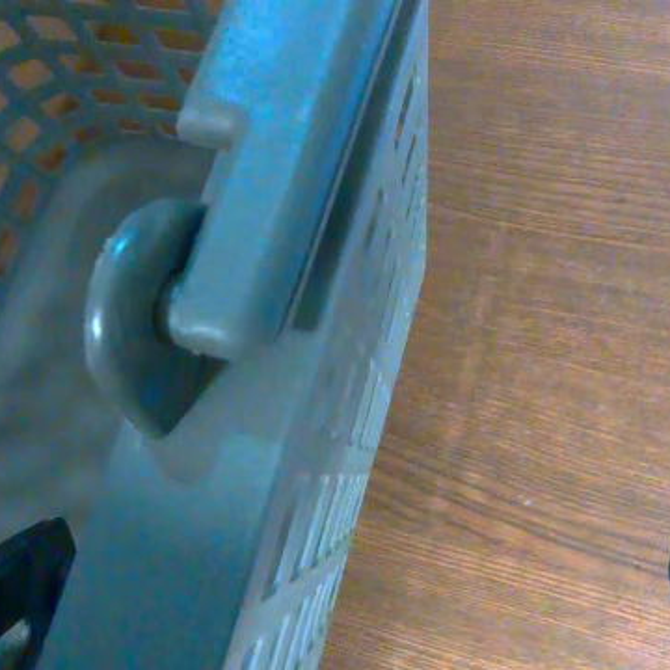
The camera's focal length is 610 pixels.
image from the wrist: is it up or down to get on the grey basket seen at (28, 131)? up
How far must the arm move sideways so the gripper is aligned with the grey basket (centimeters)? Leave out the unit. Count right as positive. -20.4
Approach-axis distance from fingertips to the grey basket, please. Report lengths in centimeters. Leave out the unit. 29.2
